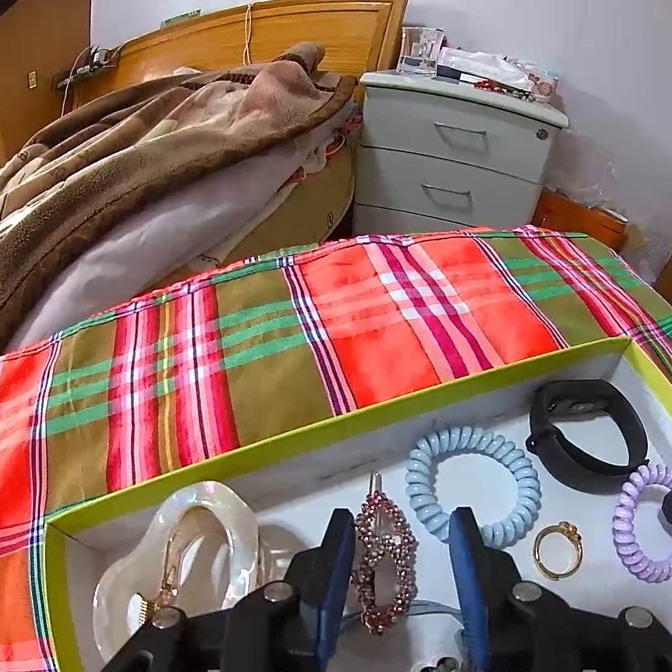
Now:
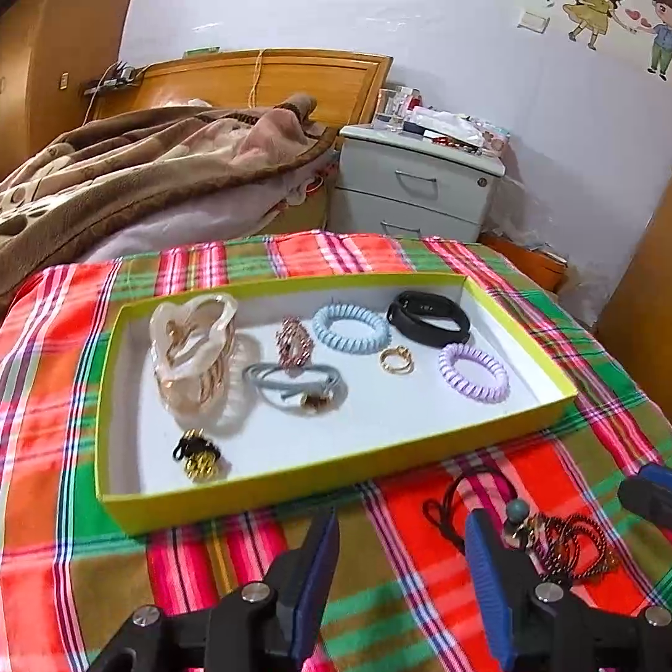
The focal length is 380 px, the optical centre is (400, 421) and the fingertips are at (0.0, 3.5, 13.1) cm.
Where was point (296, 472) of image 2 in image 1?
out of view
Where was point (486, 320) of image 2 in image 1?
[652, 410]
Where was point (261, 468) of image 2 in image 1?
out of view
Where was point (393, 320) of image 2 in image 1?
[536, 449]
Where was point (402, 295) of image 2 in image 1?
[544, 394]
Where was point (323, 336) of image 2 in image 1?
[429, 517]
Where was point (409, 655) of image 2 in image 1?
out of view
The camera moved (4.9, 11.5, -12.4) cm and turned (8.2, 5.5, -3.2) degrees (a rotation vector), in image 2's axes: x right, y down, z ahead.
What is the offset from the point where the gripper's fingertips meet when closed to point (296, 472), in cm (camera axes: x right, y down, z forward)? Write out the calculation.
Same point in image 1: out of view, so can't triangulate
Depth by eye ≈ 15.5 cm
Right of the camera ≈ -4.4 cm
Down from the camera ≈ 2.1 cm
Offset = (right, down, depth) - fingertips = (-4.4, 2.1, 15.5) - (0.0, 3.5, 13.1) = (-4.4, -1.4, 2.4) cm
Would closing now pinch that exact spot? no
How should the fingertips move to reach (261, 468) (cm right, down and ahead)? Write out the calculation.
Same point in image 1: out of view, so can't triangulate
Depth by eye ≈ 18.1 cm
Right of the camera ≈ -7.0 cm
Down from the camera ≈ 2.4 cm
Offset = (right, down, depth) - fingertips = (-7.0, 2.4, 18.1) - (0.0, 3.5, 13.1) = (-7.0, -1.1, 5.0) cm
Would closing now pinch that exact spot? no
